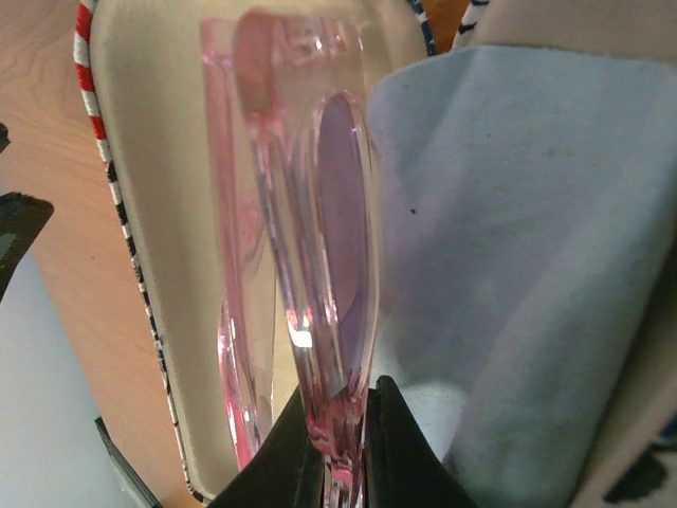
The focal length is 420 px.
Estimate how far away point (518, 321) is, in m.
0.082
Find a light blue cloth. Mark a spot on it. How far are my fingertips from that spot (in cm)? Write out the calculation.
Where the fingertips would meet: pixel (344, 393), depth: about 9.6 cm
Light blue cloth: pixel (530, 159), depth: about 7.1 cm
Forward = object depth - fingertip depth = 7.1 - 9.6 = -2.5 cm
Right of the fingertips: about 3.2 cm
Down from the fingertips: about -4.9 cm
Distance = sqrt(forward^2 + right^2 + down^2) = sqrt((-2.5)^2 + 3.2^2 + (-4.9)^2) = 6.4 cm
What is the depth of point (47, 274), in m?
0.486
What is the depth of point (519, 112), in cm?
7.0
